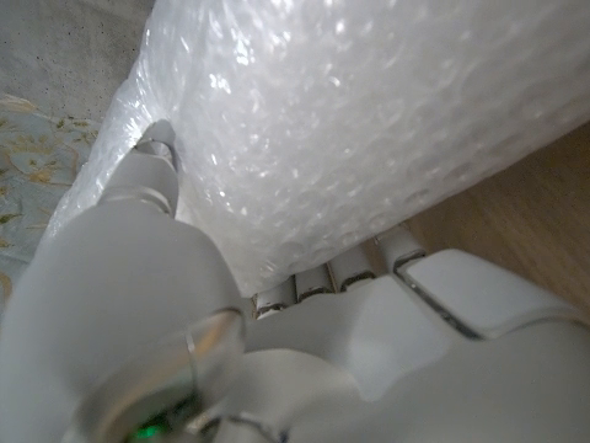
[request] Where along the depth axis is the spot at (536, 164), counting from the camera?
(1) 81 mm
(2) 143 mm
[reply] 2
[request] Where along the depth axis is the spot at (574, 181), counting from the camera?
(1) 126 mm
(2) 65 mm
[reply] 1
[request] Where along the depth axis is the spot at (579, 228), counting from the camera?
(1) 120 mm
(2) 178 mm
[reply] 1
